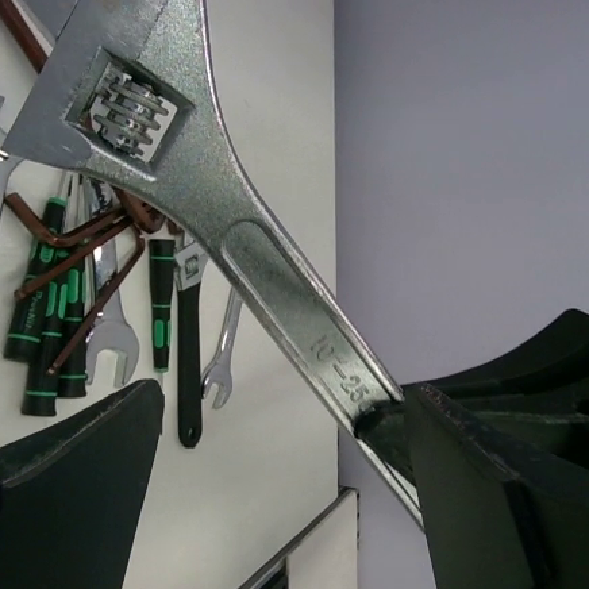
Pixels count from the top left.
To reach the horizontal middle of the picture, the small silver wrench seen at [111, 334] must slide right.
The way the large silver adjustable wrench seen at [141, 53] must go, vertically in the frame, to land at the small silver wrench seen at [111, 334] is down.
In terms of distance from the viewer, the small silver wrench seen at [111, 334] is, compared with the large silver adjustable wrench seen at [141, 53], farther.
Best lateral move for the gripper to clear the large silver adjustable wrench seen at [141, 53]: right.
